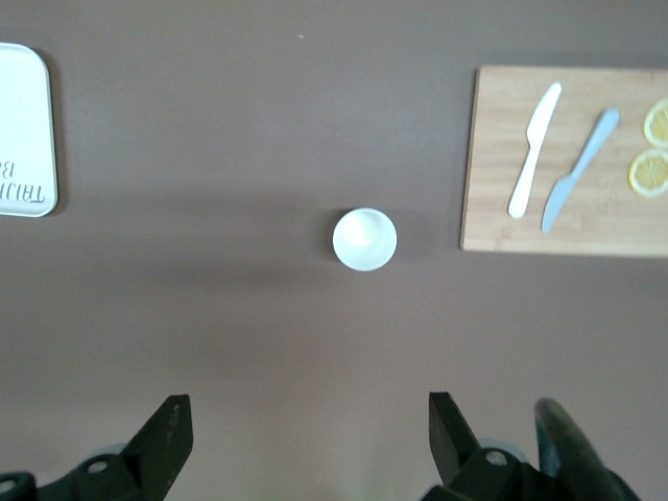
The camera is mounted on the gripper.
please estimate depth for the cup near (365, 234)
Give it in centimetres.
56.2 centimetres

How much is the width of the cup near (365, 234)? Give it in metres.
0.081 metres

